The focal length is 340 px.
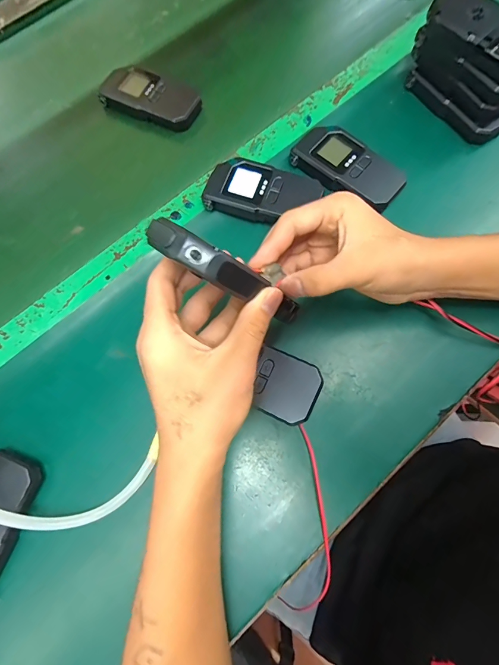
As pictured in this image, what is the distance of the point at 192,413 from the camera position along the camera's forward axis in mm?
206

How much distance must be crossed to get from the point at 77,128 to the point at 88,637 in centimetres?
53.9

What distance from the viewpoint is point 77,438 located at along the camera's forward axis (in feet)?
1.049

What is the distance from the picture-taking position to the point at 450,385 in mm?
317

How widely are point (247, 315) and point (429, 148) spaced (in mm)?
326

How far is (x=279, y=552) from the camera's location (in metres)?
0.285

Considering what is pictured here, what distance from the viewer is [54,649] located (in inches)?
11.69

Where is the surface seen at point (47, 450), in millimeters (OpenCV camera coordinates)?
(-184, 108, 314)

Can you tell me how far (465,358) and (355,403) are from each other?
11.4 cm

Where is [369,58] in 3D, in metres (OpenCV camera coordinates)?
(0.146, -0.335, 0.419)

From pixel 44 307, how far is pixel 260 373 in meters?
0.229

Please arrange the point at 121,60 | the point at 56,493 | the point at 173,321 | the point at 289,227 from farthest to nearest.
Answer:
the point at 121,60, the point at 56,493, the point at 289,227, the point at 173,321

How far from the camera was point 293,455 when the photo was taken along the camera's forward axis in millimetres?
308

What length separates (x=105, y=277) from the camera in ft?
1.165

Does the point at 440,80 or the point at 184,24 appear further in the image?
the point at 184,24

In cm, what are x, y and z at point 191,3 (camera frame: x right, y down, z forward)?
(-7.9, -44.9, 46.6)

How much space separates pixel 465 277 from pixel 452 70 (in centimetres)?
24.5

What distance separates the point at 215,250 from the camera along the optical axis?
7.82 inches

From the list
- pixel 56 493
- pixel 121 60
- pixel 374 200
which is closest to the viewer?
pixel 56 493

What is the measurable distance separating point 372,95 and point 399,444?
0.393 metres

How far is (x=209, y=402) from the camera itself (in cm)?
20.9

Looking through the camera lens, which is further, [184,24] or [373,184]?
[184,24]

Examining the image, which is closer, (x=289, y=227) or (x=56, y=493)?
(x=289, y=227)
